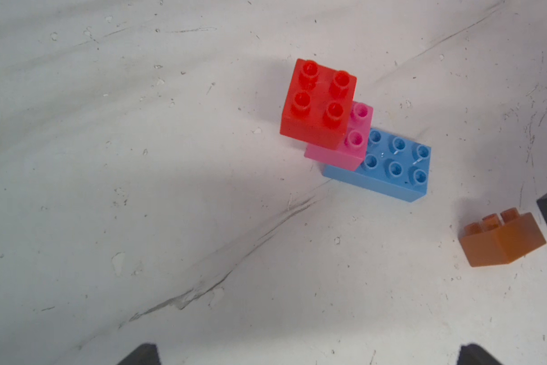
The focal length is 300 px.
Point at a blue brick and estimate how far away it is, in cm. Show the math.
Position in the image: (392, 170)
Edges: (371, 190), (389, 133)
Size in pixels = √((389 − 371)² + (190 − 133)²) = 60 px
Actual size ≈ 3.6 cm
Depth = focal length × actual size ÷ size in pixels = 300 × 3.6 ÷ 60 = 18.0 cm
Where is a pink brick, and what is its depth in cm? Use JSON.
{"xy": [344, 157], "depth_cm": 16.5}
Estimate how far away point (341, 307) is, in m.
0.18
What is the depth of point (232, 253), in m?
0.18
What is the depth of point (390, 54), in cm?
23.3
